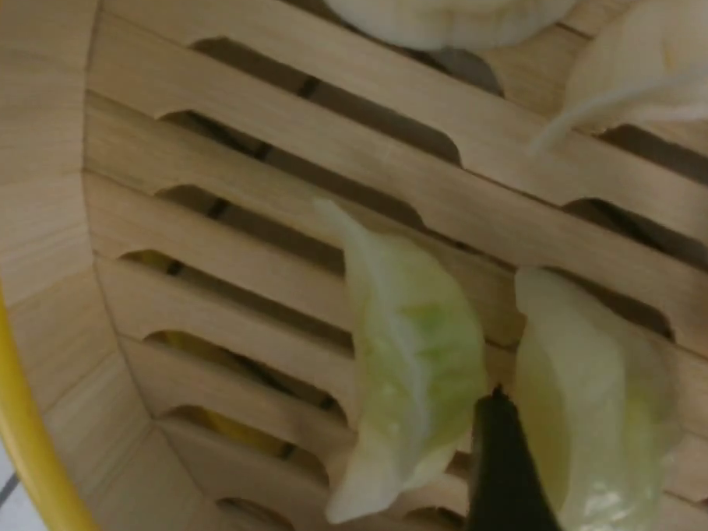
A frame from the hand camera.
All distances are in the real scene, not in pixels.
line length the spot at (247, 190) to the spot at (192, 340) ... 0.035 metres
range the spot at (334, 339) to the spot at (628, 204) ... 0.061 metres
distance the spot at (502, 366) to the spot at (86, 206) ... 0.088 metres
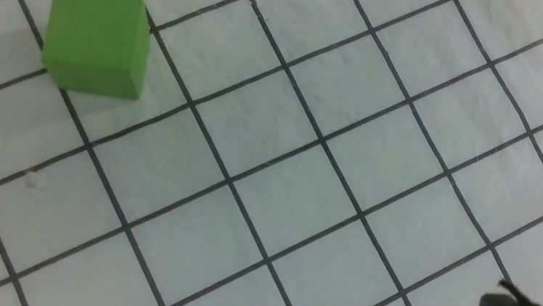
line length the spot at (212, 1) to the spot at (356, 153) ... 0.101 metres
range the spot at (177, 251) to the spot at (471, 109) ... 0.161 metres
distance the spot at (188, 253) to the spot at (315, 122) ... 0.086 metres
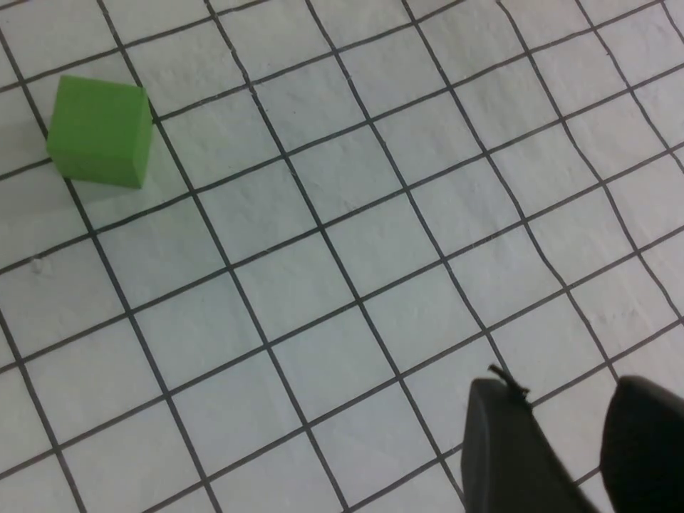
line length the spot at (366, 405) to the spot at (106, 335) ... 0.121 metres
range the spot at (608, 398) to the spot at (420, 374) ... 0.096 metres
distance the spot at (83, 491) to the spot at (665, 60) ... 0.385 metres
